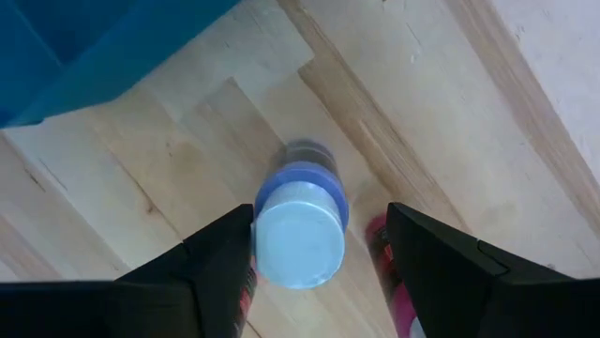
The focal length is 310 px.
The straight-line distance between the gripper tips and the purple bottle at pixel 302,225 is 29 mm.
